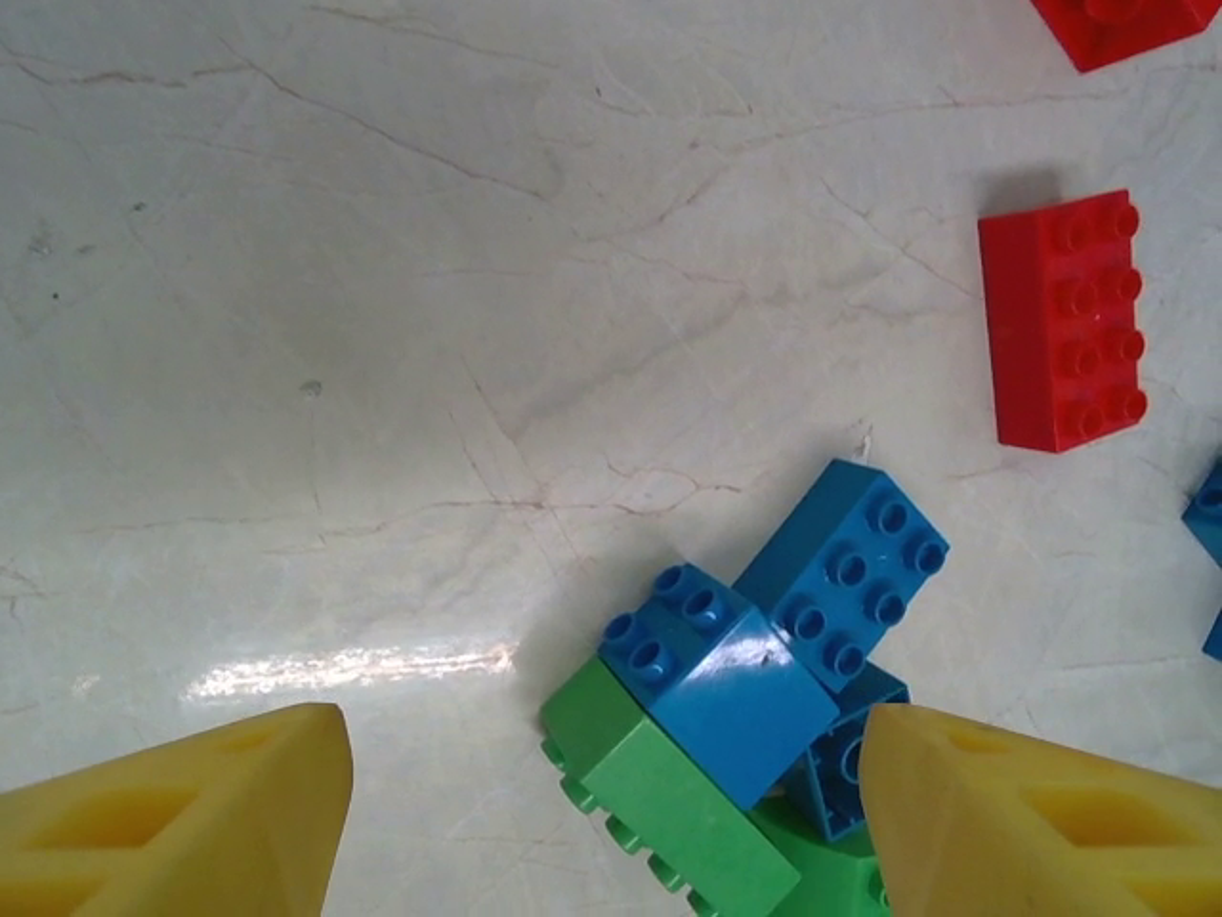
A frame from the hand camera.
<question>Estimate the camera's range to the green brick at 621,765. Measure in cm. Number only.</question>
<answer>15.3</answer>
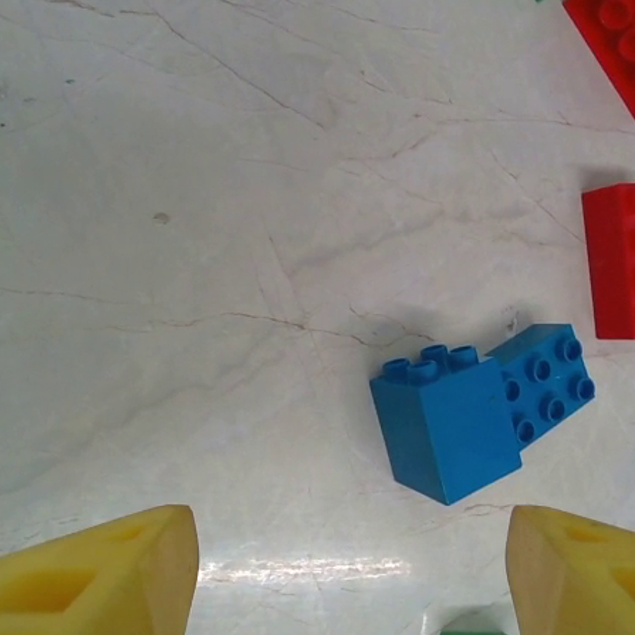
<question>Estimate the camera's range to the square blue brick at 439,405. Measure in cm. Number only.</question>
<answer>16.8</answer>
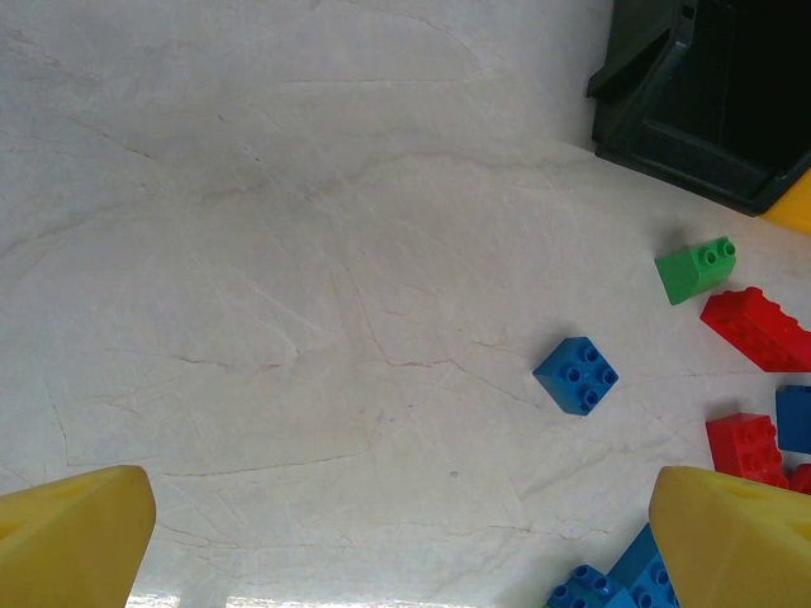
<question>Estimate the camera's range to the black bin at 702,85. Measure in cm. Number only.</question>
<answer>34.5</answer>
